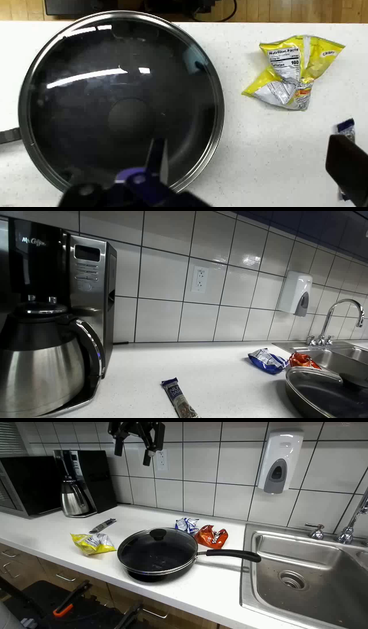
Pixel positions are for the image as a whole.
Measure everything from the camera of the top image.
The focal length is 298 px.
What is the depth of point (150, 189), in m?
0.104
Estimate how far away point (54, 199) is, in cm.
47.1
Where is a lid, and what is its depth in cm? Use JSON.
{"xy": [91, 102], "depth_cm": 45.7}
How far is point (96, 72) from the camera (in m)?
0.453
